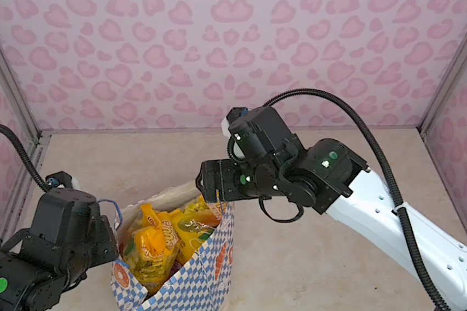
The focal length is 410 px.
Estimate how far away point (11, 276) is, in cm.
42.4
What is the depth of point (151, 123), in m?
1.24
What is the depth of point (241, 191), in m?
0.63
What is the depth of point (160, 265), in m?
0.71
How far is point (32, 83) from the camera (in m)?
1.12
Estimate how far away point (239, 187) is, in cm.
62.9
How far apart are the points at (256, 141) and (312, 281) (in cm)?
52.5
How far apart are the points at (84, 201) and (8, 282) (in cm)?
11.8
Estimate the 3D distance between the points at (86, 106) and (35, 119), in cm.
16.9
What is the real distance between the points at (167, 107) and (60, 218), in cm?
77.4
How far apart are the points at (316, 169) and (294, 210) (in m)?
0.59
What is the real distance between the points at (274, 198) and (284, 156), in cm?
57.1
